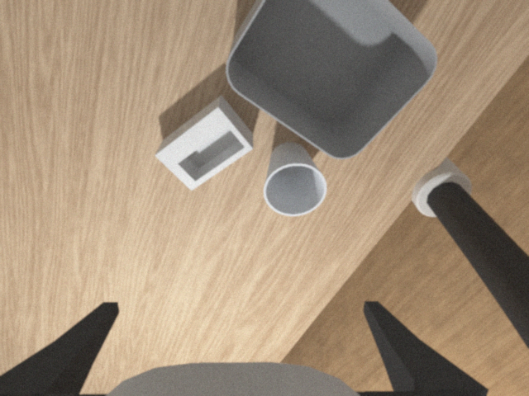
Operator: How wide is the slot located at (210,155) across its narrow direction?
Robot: 1.4 inches
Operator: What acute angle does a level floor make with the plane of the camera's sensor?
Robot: 35°
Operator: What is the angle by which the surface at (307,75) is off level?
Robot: 0°
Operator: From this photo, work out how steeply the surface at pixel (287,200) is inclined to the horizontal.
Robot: 82°
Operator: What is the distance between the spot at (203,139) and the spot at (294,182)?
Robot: 6.2 inches
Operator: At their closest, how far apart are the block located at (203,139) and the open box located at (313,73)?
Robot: 1.8 inches
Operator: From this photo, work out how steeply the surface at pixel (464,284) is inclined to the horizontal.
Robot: 90°
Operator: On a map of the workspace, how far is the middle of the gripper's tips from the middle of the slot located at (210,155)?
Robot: 4.3 inches
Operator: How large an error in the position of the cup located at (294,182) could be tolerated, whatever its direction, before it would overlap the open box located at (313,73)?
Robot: 1.2 inches
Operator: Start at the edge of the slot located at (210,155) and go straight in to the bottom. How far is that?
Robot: 1.5 inches
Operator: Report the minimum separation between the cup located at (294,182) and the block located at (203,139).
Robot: 1.3 inches
